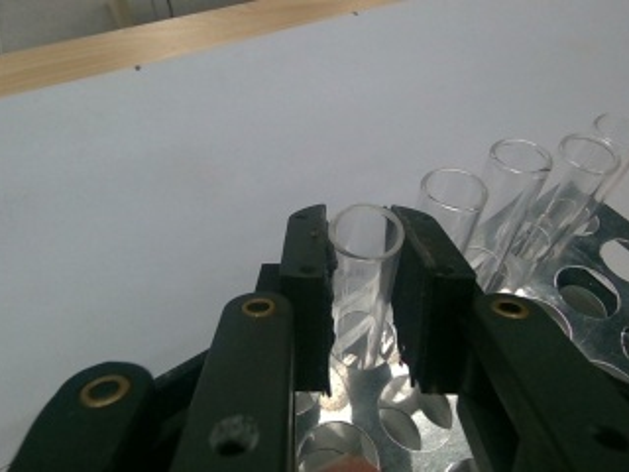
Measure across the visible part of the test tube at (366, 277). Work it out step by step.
Real size ≈ 3.7 cm
Edge pixels: (366, 205), (366, 368)
Apparent size = 368 - 205 = 163 px
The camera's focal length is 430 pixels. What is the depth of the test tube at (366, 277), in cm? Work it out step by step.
Distance from the camera = focal length · real size / apparent size = 430 · 3.7 / 163 = 9.8 cm
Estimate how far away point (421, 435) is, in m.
0.088
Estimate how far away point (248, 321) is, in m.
0.070
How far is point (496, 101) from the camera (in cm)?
31.7
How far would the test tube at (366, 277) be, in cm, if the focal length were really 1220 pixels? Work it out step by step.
Distance from the camera = focal length · real size / apparent size = 1220 · 3.7 / 163 = 27.7 cm
